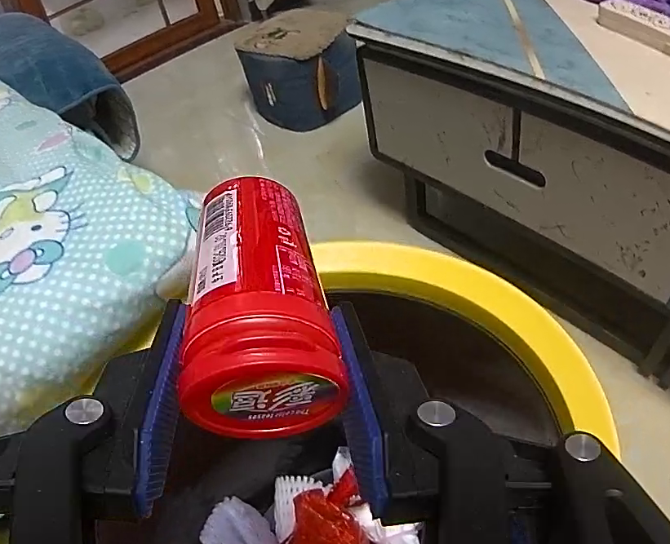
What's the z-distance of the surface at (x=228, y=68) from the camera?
168.7 centimeters
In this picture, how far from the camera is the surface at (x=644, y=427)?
64.6 centimeters
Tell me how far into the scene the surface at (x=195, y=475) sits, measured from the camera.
33.4 centimeters
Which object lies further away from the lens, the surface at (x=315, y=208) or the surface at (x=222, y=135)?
the surface at (x=222, y=135)
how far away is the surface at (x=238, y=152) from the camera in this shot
130.4 centimeters
